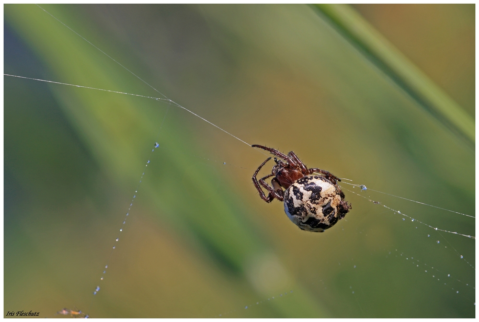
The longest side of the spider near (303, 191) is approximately 0.5 inches.
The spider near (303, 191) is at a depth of 1.5 inches.
